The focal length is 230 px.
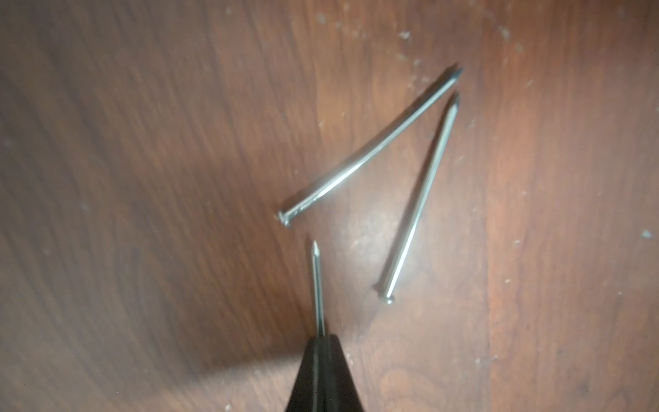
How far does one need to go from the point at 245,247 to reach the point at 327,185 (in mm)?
35

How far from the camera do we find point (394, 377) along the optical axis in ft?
0.36

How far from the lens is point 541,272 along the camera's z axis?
10.7 centimetres

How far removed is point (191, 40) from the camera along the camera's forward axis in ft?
0.20

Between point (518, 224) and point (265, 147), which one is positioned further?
point (518, 224)

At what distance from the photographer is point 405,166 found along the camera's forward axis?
0.08 meters

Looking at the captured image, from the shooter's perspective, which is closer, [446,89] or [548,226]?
[446,89]

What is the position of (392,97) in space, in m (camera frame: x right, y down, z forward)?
(0.022, -0.033, 0.075)

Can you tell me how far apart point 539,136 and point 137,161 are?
0.14m

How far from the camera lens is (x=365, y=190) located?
0.268 ft

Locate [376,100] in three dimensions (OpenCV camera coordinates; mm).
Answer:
(16, -32, 74)

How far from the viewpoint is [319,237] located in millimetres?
84

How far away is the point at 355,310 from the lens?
95mm

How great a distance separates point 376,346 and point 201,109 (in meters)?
0.11

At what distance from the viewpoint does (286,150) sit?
0.07 m

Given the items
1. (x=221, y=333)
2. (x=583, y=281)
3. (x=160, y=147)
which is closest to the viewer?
(x=160, y=147)

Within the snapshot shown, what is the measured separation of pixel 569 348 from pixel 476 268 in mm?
87

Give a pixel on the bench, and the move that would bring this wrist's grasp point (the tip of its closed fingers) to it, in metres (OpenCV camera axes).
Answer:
[142, 178], offset (-0.055, -0.059, -0.026)
